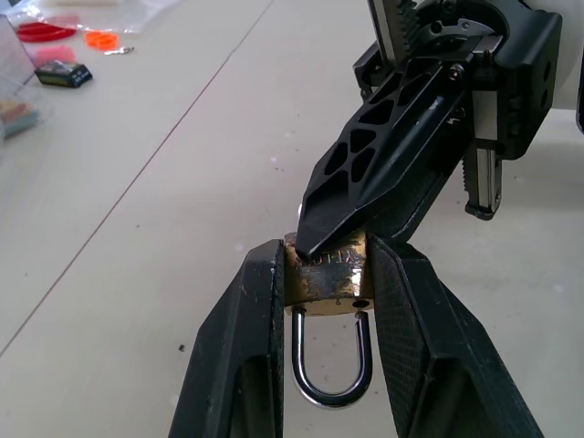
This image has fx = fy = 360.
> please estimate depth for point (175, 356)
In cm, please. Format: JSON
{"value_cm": 17.2}
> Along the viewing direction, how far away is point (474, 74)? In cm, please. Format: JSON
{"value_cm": 10.4}
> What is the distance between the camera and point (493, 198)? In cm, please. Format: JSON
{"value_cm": 13.9}
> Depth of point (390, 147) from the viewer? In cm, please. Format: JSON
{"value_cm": 9.8}
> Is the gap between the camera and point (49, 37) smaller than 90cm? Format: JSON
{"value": true}
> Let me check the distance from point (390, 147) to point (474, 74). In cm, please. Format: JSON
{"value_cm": 3.6}
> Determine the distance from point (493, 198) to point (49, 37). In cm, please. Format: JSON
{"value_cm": 50.9}
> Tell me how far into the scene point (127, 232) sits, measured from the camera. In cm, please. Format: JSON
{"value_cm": 22.9}
